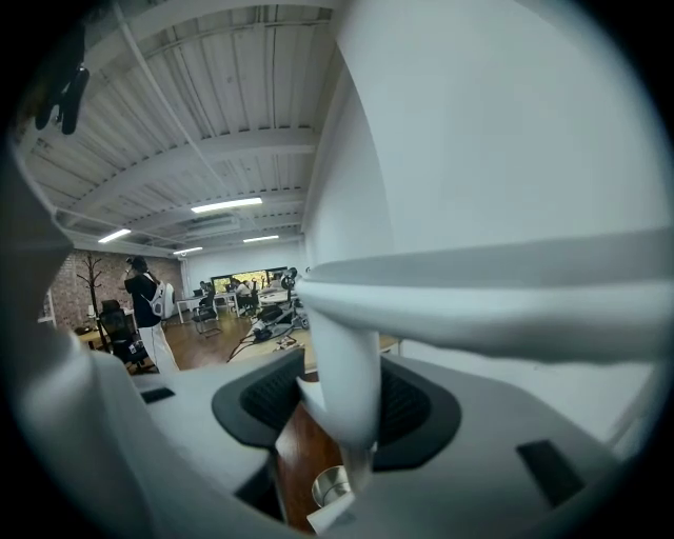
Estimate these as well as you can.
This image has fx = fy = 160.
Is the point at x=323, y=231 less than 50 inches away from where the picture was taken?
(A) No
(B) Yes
A
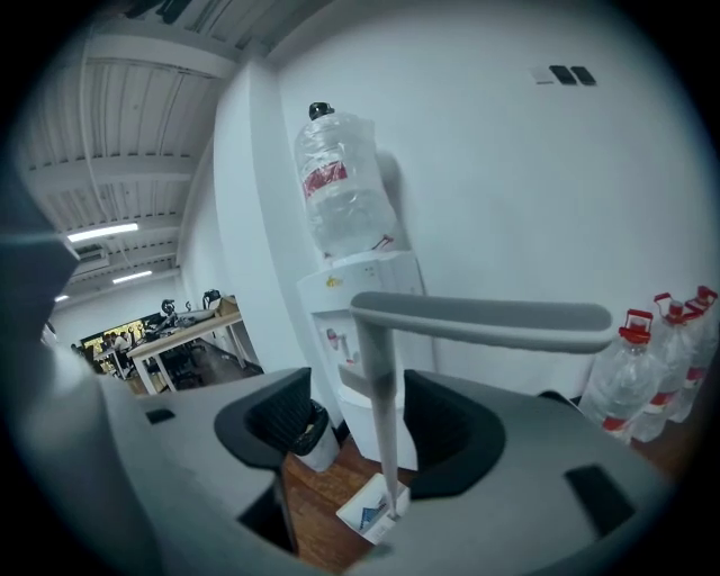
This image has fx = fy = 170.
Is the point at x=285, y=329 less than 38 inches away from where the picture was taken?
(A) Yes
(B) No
A
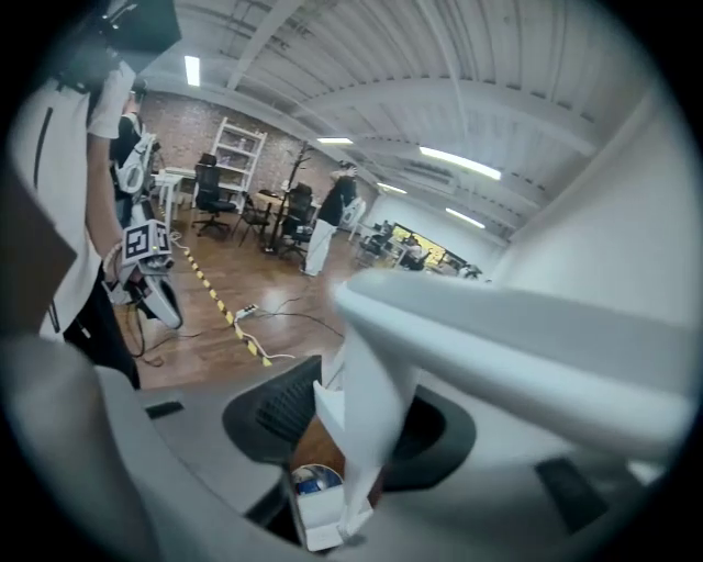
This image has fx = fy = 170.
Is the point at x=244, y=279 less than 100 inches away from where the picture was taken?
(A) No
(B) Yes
B
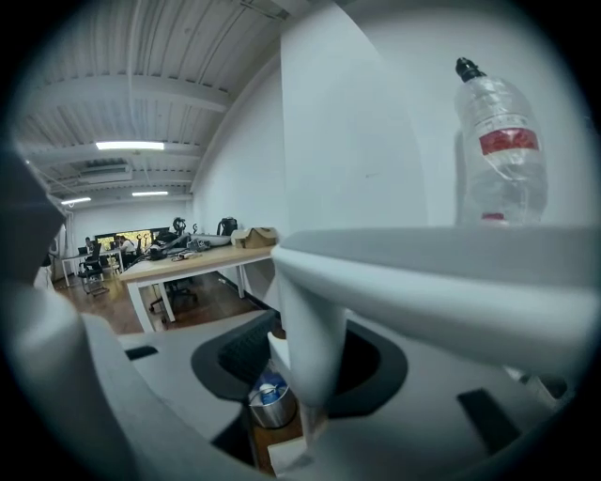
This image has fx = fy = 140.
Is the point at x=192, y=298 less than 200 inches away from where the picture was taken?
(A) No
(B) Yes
B
